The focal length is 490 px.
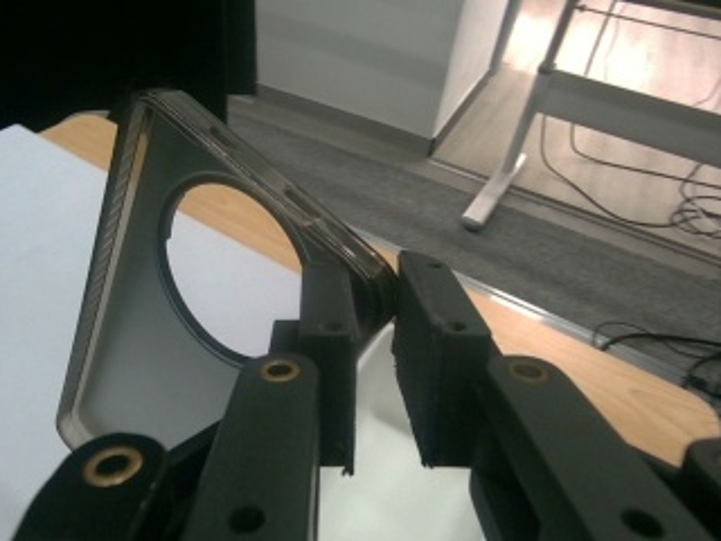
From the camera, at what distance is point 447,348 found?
76 mm

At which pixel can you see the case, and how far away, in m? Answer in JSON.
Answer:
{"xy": [131, 339], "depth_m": 0.165}

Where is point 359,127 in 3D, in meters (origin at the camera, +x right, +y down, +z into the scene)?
(-0.007, -0.550, 1.884)

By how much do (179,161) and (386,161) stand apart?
1.71 meters

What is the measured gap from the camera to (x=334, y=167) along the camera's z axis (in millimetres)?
1732

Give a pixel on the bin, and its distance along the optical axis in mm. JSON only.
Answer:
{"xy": [379, 501], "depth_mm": 318}

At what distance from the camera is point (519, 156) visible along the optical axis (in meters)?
1.80

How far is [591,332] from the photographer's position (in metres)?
1.32

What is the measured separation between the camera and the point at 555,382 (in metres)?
0.07

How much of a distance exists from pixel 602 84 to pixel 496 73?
1.06 meters

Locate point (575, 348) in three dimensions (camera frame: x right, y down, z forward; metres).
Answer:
(0.194, 0.071, 0.458)

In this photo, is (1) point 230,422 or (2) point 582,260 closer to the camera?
(1) point 230,422

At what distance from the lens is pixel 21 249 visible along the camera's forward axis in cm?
43.9

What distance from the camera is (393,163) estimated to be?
1787 millimetres

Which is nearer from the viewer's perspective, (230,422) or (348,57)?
(230,422)

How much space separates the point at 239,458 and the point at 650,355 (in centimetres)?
145.2

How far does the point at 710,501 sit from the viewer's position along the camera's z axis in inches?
2.24

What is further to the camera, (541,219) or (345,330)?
(541,219)

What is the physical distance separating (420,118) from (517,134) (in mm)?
336
